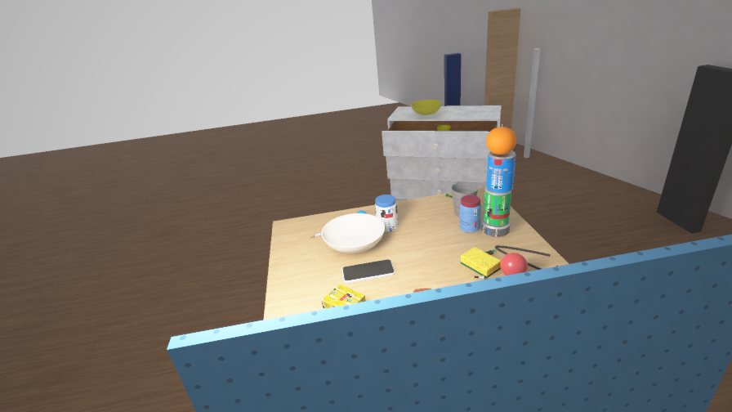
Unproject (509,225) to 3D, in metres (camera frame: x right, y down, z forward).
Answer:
(0.427, 0.057, 1.203)

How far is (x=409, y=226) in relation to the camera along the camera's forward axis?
131.4cm

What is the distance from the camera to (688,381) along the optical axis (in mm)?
678

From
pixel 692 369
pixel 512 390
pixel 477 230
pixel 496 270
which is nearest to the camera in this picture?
pixel 512 390

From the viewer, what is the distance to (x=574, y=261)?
222.0cm

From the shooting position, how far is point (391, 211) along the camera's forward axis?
1254mm

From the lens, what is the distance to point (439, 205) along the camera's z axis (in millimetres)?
1413

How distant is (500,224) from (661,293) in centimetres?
62.8

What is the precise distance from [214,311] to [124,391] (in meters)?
0.52

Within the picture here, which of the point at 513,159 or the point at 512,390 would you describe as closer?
the point at 512,390

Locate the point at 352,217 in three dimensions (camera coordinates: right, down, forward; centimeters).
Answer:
(-4.4, 3.6, 131.0)

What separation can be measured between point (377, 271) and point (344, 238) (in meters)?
0.21

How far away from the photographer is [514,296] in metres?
0.52

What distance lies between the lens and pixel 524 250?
113.3cm

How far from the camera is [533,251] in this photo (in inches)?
44.24

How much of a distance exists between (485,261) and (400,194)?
4.353 ft

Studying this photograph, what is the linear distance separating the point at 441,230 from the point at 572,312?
724 millimetres

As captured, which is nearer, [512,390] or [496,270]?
[512,390]

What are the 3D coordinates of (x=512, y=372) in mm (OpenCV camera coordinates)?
(216, 245, 595)

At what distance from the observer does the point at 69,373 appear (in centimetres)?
187.2

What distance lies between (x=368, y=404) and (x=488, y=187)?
759 mm

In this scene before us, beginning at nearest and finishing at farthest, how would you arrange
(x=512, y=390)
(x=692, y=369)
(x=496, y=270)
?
1. (x=512, y=390)
2. (x=692, y=369)
3. (x=496, y=270)
